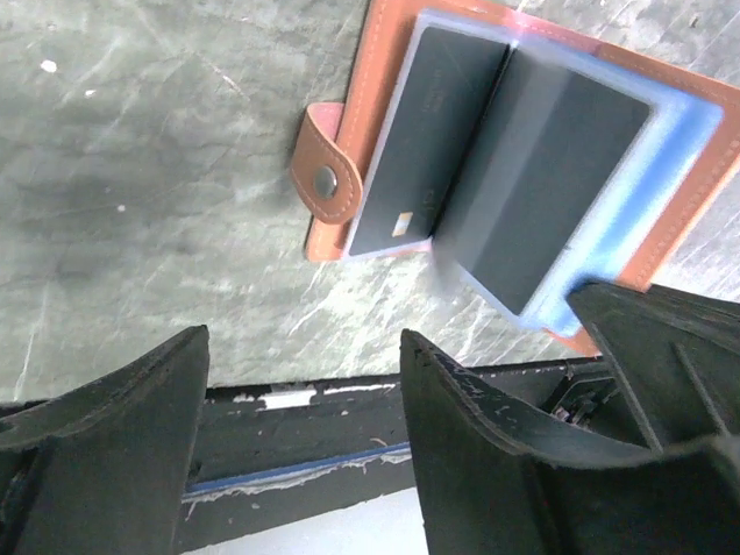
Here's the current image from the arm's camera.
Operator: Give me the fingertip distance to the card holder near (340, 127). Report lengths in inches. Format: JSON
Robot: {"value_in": 3.0}
